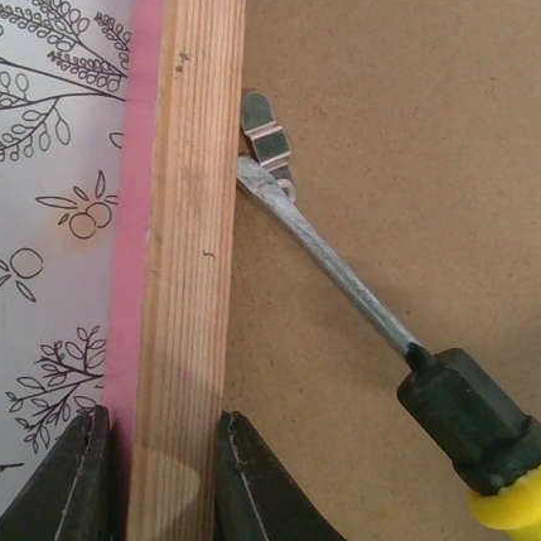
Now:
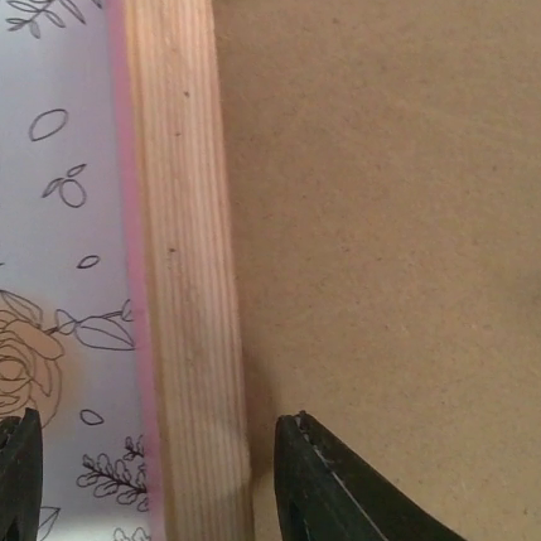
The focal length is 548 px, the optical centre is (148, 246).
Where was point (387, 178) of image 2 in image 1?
out of view
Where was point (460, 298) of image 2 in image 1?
out of view
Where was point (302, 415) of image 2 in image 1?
on the gripper
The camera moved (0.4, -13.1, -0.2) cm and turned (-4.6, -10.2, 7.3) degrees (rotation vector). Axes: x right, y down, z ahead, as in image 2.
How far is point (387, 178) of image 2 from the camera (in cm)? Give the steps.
In image 1: out of view, so can't triangulate
Depth ≈ 10.7 cm
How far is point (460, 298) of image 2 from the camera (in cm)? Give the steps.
In image 1: out of view, so can't triangulate
Depth ≈ 10.9 cm
